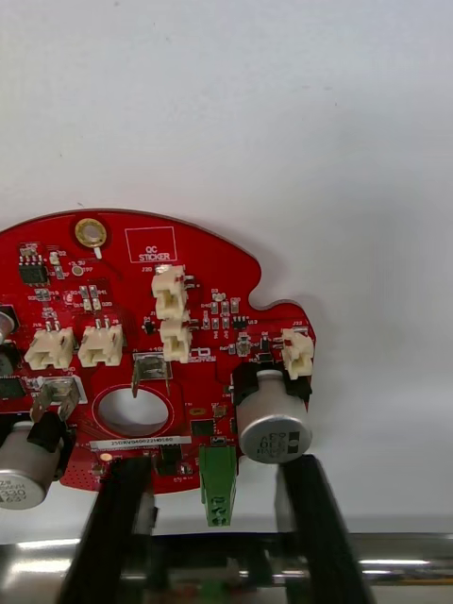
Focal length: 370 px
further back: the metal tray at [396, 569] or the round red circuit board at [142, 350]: metal tray
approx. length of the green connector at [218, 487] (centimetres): 2
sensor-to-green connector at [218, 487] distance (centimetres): 10
